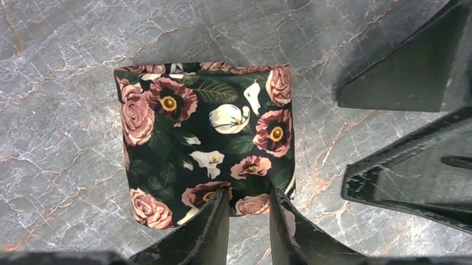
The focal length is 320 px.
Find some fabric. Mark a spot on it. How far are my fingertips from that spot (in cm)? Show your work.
Where the fingertips would meet: at (247, 196), depth ≈ 14.9 cm
Fabric: at (207, 111), depth ≈ 12.5 cm
Forward = object depth - fingertip depth = 12.5 - 14.9 = -2.4 cm
Right of the fingertips ≈ -1.6 cm
Down from the fingertips ≈ -3.6 cm
Distance = √(forward² + right² + down²) = √((-2.4)² + (-1.6)² + (-3.6)²) = 4.6 cm
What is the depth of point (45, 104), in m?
0.164
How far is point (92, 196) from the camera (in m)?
0.181
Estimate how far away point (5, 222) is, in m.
0.175
